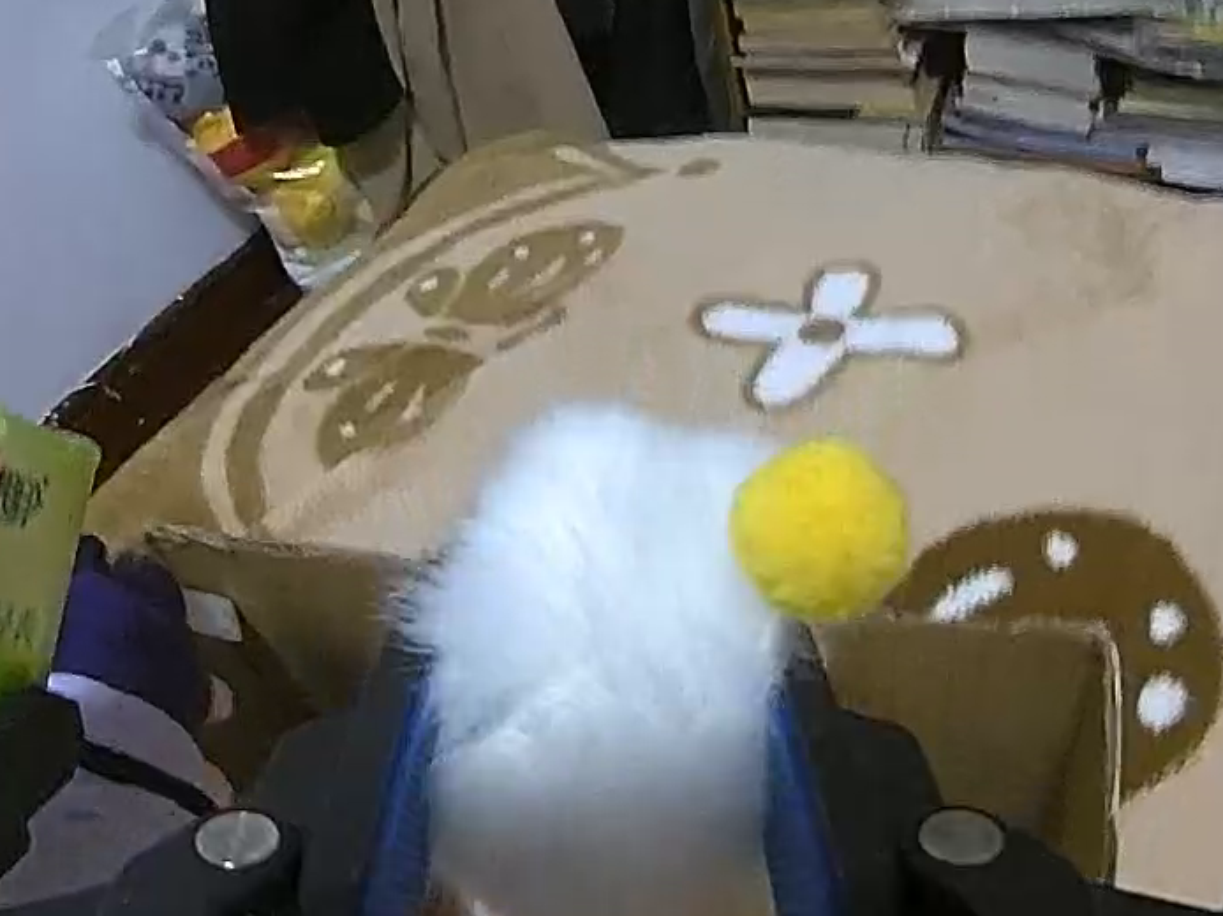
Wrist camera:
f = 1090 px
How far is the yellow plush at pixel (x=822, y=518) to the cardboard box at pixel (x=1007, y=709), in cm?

Approximately 14.6 cm

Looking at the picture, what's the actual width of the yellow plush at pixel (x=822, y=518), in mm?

Approximately 17 mm

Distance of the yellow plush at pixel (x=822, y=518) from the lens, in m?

Approximately 0.095 m

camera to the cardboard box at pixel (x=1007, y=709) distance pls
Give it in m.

Approximately 0.211 m

